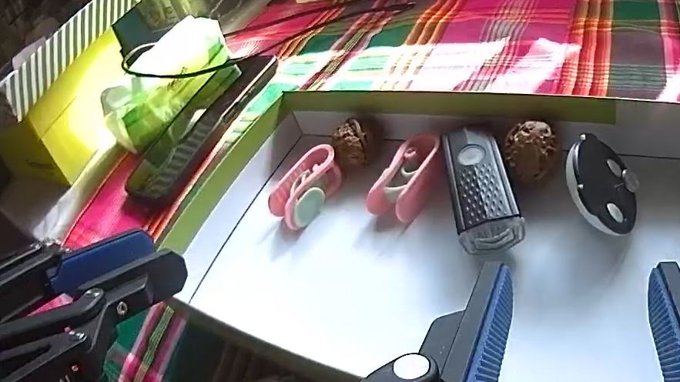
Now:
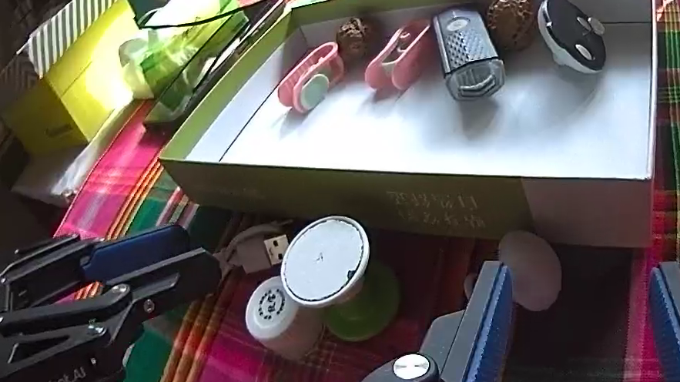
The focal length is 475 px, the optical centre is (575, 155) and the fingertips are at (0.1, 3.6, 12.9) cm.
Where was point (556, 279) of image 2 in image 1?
out of view
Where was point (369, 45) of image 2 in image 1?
[369, 156]
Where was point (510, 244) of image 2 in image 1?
out of view
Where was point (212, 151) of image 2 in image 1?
[199, 257]
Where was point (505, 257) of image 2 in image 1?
out of view
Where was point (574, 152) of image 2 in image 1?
[604, 342]
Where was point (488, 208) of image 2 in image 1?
out of view
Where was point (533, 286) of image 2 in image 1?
out of view
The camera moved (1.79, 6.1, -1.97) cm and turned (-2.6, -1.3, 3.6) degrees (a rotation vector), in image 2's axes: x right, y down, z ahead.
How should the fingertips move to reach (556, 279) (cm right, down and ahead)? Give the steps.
Match in image 1: out of view, so can't triangulate
Depth ~ 14.1 cm
Right of the camera = (x - centre x) * depth / focal length = (556 - 575) * 14.1 / 475 = -0.6 cm
Down from the camera = (y - centre y) * depth / focal length = (279 - 155) * 14.1 / 475 = 3.7 cm
Offset = (right, down, depth) - fingertips = (-0.6, 3.7, 14.1) - (0.1, 3.6, 12.9) = (-0.7, 0.1, 1.2) cm
Between the fingers? maybe
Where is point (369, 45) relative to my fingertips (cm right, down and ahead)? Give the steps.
Match in image 1: (369, 156)
Lens distortion: too large to triangulate
Depth ~ 25.9 cm
Right of the camera ~ -12.3 cm
Down from the camera ~ -6.6 cm
Offset = (right, down, depth) - fingertips = (-12.3, -6.6, 25.9) - (0.1, 3.6, 12.9) = (-12.4, -10.2, 13.0) cm
Between the fingers? no
